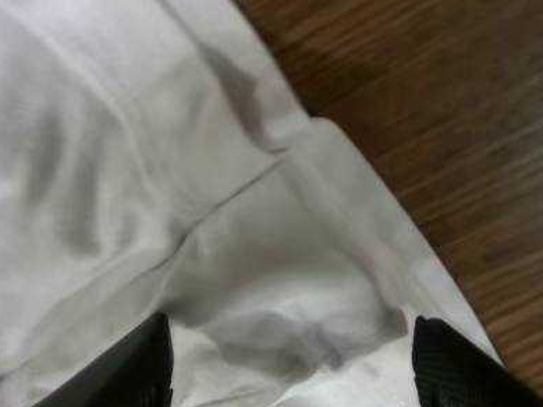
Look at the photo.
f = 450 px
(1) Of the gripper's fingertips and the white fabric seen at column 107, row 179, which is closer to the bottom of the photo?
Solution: the gripper's fingertips
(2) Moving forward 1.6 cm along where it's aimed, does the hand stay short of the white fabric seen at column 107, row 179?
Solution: yep
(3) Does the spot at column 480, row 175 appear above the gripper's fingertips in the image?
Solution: yep
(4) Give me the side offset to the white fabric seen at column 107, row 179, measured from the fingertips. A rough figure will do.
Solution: 5 cm left
